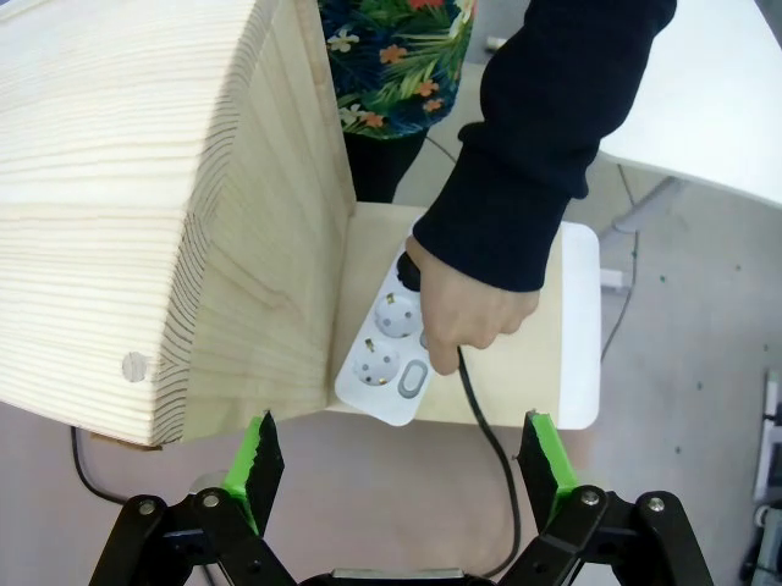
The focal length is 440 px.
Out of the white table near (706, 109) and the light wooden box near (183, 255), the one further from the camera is the white table.
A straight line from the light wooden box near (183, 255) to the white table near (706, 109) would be 75.6 cm long.
